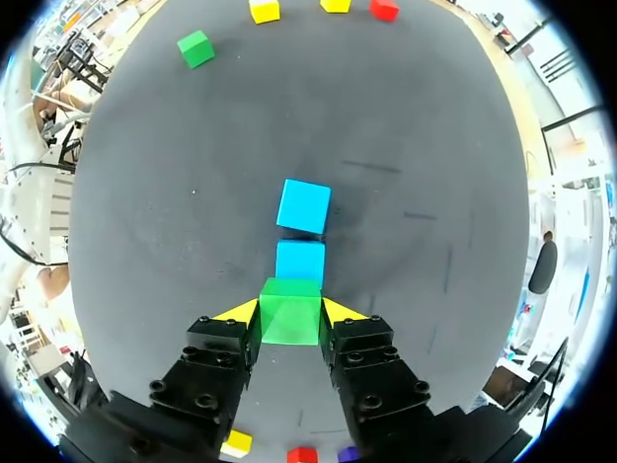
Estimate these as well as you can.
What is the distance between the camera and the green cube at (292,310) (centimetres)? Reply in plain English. From the viewpoint of this photo, the green cube at (292,310) is 10 cm away.
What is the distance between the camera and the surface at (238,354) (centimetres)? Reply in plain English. The distance between the lens and the surface at (238,354) is 6 cm.
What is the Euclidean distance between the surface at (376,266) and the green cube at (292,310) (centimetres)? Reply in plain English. The surface at (376,266) and the green cube at (292,310) sit about 9 cm from each other.
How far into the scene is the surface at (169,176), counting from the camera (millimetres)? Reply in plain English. Seen from the camera, the surface at (169,176) lies at a depth of 151 mm.
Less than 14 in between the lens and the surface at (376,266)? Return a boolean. True
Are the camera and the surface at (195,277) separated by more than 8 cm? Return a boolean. True
